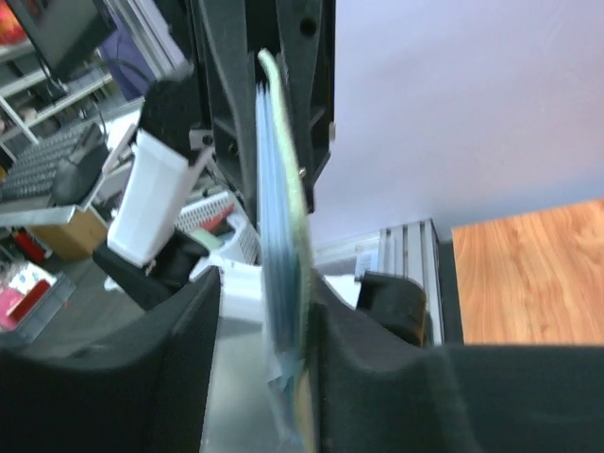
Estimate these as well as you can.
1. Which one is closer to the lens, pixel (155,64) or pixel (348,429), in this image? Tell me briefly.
Should be pixel (348,429).
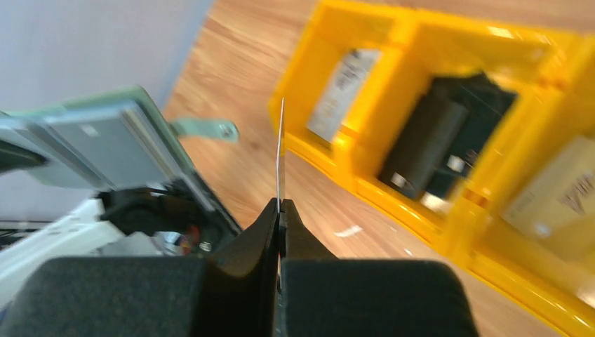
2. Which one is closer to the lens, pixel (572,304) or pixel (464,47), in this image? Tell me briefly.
Should be pixel (572,304).
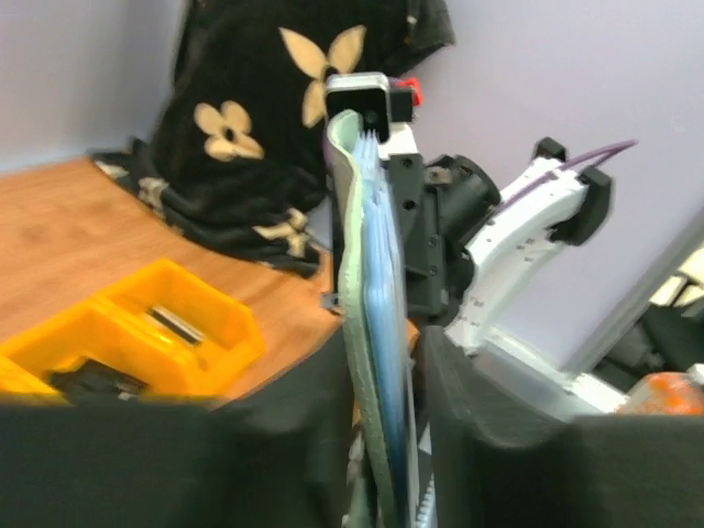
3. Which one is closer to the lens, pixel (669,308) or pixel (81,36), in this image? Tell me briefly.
Should be pixel (81,36).
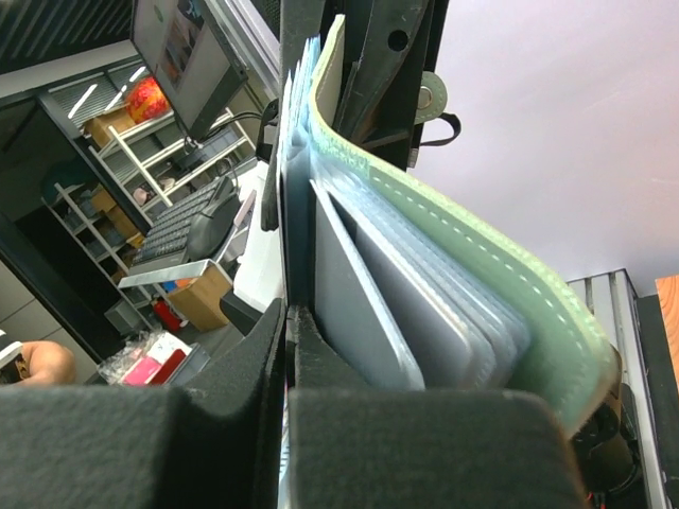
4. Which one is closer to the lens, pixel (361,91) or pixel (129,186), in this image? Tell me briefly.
Should be pixel (361,91).
